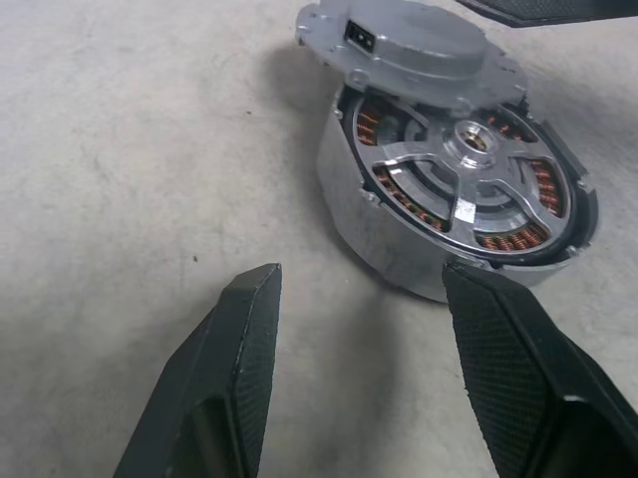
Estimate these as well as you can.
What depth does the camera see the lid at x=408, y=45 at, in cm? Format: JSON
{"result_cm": 10.3}

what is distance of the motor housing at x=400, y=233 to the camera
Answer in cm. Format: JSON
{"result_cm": 8.9}

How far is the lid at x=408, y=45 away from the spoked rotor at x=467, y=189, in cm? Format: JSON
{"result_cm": 4.1}

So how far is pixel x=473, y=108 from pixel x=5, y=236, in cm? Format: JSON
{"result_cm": 12.6}

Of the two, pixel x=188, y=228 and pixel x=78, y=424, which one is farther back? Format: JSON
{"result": "pixel x=188, y=228"}

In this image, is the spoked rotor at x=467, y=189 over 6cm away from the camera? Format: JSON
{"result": true}

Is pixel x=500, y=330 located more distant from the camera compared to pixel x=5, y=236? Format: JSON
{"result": false}

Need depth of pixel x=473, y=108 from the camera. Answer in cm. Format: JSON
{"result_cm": 11.2}

